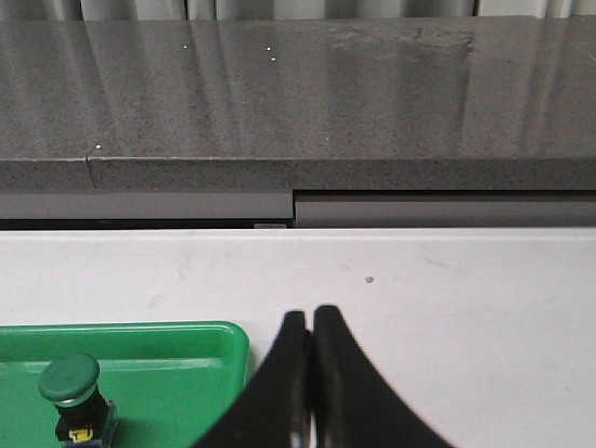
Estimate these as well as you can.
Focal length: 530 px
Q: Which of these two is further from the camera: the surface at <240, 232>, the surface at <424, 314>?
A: the surface at <240, 232>
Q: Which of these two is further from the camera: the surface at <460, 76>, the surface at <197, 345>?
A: the surface at <460, 76>
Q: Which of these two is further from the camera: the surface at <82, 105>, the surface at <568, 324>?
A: the surface at <82, 105>
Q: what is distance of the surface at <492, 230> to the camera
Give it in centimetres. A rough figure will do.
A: 62 centimetres
